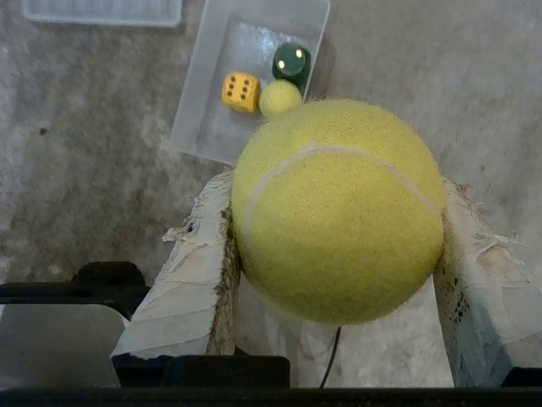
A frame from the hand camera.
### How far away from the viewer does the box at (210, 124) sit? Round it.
62 cm

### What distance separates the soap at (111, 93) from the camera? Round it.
not found

